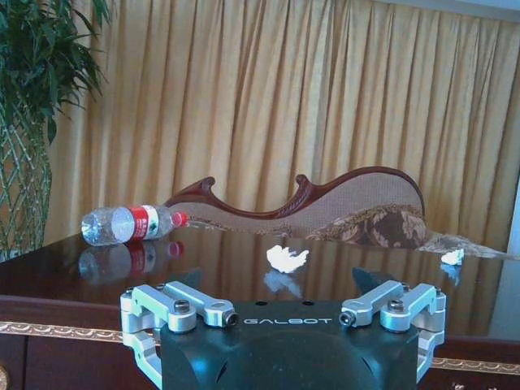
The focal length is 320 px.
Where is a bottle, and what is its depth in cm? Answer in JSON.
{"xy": [107, 227], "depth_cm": 51.7}
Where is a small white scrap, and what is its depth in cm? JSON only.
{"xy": [284, 260], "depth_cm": 50.6}
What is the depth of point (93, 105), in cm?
233.3
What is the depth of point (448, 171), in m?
2.607
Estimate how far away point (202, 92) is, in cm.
239.3
